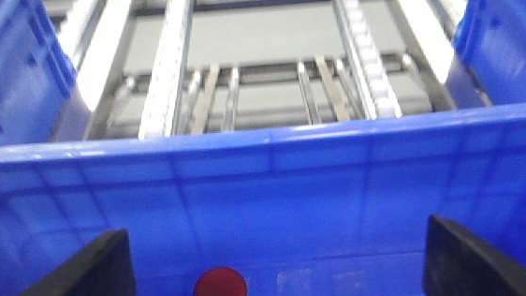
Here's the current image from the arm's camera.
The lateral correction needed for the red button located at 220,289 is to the left.
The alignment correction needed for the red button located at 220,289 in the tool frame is 1.5 inches left and 6.0 inches down.
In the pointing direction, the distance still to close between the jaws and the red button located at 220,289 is 6.8 inches.
